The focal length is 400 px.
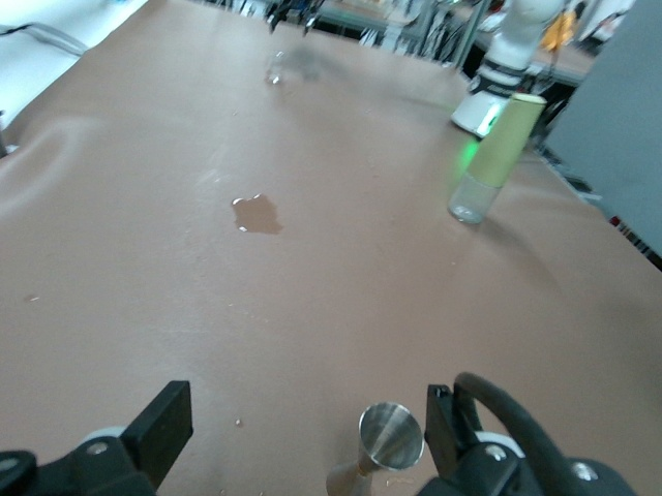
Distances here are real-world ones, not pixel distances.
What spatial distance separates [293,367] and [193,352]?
0.350 feet

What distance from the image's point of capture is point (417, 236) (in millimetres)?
689

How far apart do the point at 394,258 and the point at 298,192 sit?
20.6 centimetres

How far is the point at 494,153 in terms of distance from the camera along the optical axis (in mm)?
676

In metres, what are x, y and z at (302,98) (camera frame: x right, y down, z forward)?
(-0.081, -0.393, 1.022)

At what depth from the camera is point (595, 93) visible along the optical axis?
5.642 feet

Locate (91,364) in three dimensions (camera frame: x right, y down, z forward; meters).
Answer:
(-0.235, 0.109, 0.385)

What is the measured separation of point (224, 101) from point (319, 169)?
11.98 inches

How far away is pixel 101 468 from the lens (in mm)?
96

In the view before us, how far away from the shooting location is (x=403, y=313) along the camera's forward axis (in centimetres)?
54.3

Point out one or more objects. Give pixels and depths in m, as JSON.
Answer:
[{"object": "steel jigger", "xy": [388, 439], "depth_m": 0.301}, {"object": "puddle", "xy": [257, 215], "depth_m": 0.621}, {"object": "pale green bottle", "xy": [497, 155], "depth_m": 0.675}]

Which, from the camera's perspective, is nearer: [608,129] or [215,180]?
[215,180]

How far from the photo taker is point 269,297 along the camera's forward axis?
50.6 cm

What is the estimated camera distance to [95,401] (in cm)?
36.2

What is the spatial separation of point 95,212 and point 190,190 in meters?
0.138

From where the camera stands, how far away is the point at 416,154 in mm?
938

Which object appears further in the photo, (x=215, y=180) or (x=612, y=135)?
(x=612, y=135)
